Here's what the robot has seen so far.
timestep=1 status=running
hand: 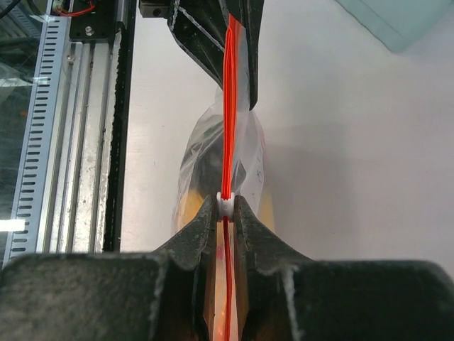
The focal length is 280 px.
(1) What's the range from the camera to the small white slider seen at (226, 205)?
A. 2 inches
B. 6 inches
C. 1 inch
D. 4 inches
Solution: B
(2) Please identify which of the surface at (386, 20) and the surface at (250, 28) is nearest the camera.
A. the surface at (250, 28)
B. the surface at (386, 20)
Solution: A
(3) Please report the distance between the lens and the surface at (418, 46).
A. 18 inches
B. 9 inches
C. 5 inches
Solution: A
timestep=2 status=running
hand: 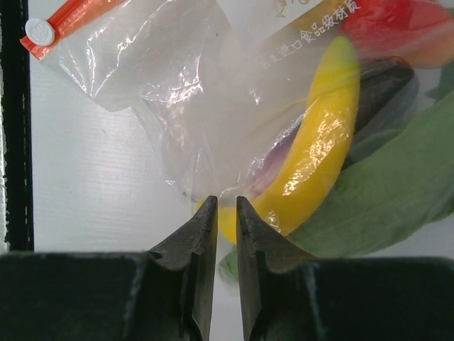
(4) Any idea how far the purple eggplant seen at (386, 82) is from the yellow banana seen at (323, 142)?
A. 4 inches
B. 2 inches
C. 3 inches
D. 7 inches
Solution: B
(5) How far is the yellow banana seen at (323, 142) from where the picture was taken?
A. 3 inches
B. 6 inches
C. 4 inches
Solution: B
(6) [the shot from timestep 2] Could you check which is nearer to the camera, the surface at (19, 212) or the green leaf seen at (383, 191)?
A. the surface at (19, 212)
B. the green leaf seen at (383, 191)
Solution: B
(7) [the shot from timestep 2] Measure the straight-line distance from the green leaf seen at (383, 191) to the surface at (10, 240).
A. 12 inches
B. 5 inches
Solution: A
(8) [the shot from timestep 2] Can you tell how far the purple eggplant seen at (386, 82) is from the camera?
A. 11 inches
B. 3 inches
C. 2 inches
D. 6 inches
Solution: D
